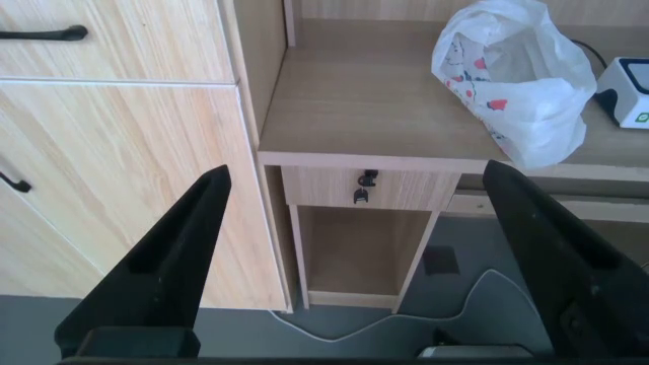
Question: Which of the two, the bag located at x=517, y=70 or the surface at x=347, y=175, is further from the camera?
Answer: the bag located at x=517, y=70

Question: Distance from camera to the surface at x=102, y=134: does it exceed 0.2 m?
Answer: yes

